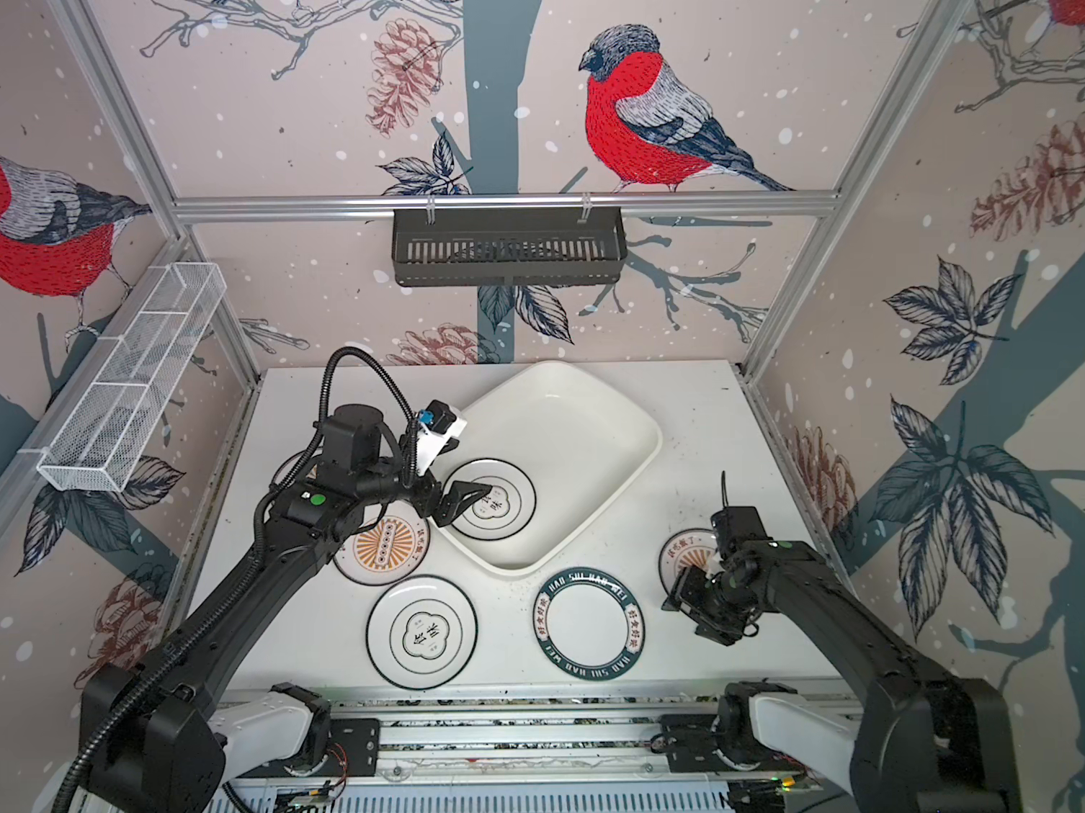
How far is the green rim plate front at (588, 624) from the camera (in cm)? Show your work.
True size ≈ 19.1 cm
Edges: (548, 664), (628, 583)
Apparent size = sqrt((628 - 548)^2 + (664 - 583)^2) = 114 px
Focal length ≈ 520 px
Distance = focal length * true size / apparent size = 520 * 19.1 / 114 = 87.1 cm
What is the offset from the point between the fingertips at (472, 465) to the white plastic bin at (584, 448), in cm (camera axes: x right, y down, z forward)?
23.3, -0.3, 34.8
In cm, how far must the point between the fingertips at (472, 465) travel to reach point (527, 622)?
30.6
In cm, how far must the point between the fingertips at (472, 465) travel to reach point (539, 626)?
30.9
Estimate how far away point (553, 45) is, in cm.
79.3
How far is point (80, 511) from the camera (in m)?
0.758
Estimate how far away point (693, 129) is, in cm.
87.6
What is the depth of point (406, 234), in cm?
95.6
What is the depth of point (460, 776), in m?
0.728
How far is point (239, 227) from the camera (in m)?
1.005
